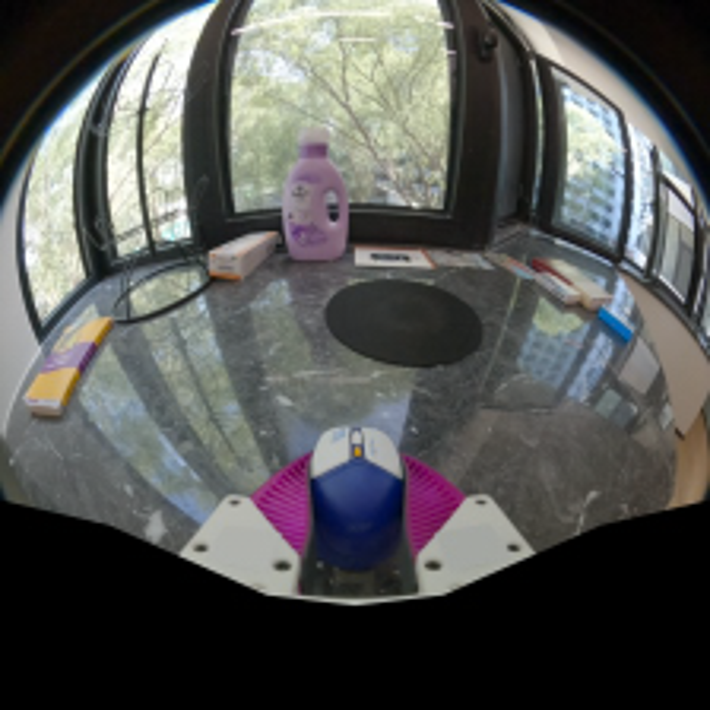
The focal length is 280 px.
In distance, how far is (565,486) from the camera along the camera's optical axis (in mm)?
168

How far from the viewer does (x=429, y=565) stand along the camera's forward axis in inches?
2.56

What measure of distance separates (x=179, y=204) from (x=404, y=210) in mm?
583

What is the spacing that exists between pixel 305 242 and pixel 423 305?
0.264 m

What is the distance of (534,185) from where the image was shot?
2.927 ft

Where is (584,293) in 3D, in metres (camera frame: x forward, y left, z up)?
(0.437, -0.504, 0.134)

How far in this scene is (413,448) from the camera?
21.4 cm

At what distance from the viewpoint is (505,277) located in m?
0.511

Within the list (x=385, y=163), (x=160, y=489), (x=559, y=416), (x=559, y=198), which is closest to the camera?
(x=160, y=489)

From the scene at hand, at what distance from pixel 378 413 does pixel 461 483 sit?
9.5 cm

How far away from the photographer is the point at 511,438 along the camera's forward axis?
21.6 cm

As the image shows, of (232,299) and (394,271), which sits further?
(394,271)

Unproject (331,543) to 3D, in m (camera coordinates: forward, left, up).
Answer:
(0.110, 0.012, -0.091)

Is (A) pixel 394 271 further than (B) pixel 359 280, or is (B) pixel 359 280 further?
(A) pixel 394 271

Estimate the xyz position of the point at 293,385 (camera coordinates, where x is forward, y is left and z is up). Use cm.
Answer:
(26.9, 6.1, -3.1)

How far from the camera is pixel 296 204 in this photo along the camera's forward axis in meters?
0.456

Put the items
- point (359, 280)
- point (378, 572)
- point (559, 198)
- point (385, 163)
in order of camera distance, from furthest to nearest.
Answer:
point (559, 198)
point (385, 163)
point (359, 280)
point (378, 572)

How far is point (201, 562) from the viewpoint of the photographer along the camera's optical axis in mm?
54

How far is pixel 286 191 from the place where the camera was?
448 mm

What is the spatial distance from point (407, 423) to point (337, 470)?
4.88 inches

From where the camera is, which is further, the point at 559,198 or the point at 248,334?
the point at 559,198

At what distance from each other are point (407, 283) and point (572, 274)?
1.542ft

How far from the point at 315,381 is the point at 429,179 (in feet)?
1.898
